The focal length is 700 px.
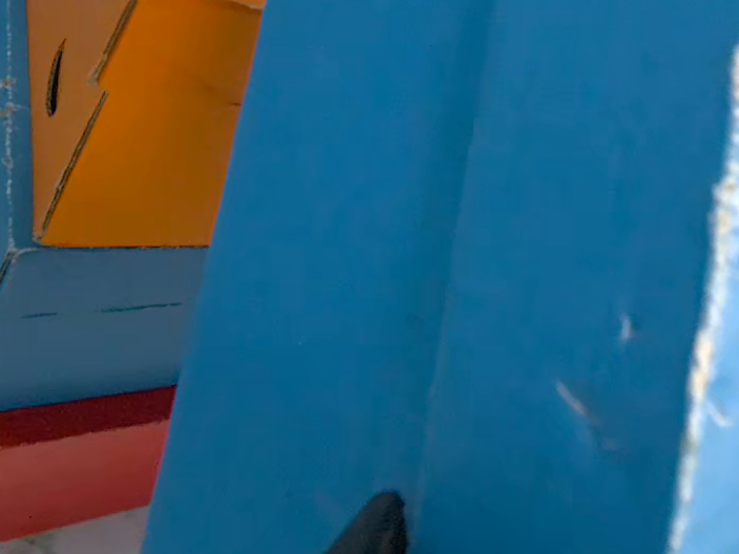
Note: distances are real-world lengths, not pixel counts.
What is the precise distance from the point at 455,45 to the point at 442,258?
30 millimetres

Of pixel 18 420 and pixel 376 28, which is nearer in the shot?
pixel 376 28

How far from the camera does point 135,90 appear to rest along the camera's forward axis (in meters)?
0.228

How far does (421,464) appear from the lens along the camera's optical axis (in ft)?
0.361

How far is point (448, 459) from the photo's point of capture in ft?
0.321

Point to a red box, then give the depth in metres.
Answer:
(34, 476), 0.411 metres

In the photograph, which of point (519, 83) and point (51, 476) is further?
point (51, 476)

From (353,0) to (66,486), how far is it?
14.31 inches

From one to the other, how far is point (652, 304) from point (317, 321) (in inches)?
2.55

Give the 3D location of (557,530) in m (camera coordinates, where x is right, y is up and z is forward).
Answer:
(0.022, -0.027, 0.086)

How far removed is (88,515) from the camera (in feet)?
1.593

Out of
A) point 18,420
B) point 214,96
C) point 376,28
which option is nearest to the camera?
point 376,28

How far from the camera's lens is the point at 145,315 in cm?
34.2

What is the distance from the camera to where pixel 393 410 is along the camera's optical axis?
114 mm

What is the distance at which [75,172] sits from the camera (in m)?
0.253

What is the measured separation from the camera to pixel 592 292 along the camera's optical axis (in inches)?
3.18

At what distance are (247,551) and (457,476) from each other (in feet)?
0.169

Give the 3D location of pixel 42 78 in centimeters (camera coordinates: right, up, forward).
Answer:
(-11.1, 7.0, 29.6)
